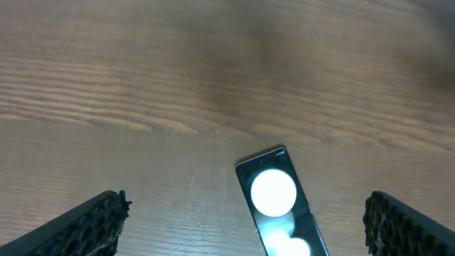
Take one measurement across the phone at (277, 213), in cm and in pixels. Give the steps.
Real span ≈ 6.9 cm
Edges: (254, 223), (307, 202)
Apparent span = √((307 - 254)² + (223 - 202)²) = 57 px
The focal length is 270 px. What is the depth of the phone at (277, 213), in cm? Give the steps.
Distance = focal length × real span / apparent span = 270 × 6.9 / 57 = 32.7 cm
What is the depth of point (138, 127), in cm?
34.4
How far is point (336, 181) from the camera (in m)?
0.345
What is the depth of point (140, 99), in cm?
35.2
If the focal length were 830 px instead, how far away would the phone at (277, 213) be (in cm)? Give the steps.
Distance = focal length × real span / apparent span = 830 × 6.9 / 57 = 100.5 cm
